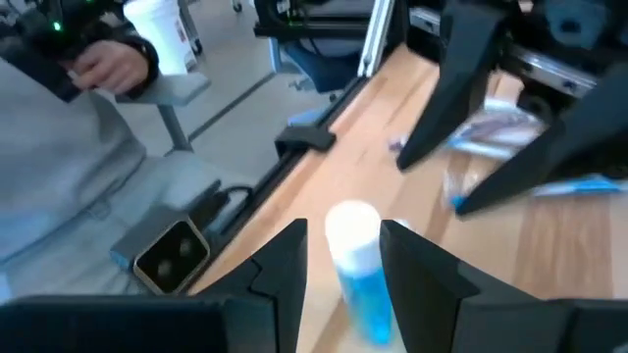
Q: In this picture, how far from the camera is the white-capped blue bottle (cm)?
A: ~12.8 centimeters
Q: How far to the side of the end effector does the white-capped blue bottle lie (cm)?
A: 0.5 centimeters to the right
